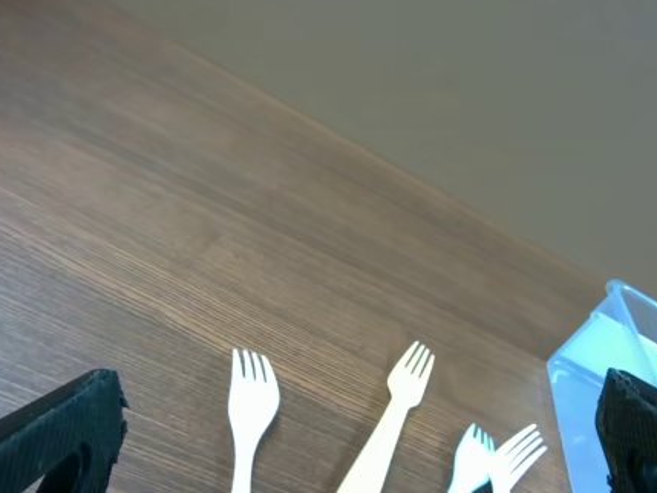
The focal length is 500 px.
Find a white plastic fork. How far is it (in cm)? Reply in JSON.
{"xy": [254, 391], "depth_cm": 27.1}
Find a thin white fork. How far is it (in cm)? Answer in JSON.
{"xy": [475, 449], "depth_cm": 31.9}
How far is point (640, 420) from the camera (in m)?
0.08
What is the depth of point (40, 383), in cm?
23.4
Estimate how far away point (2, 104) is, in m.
0.37
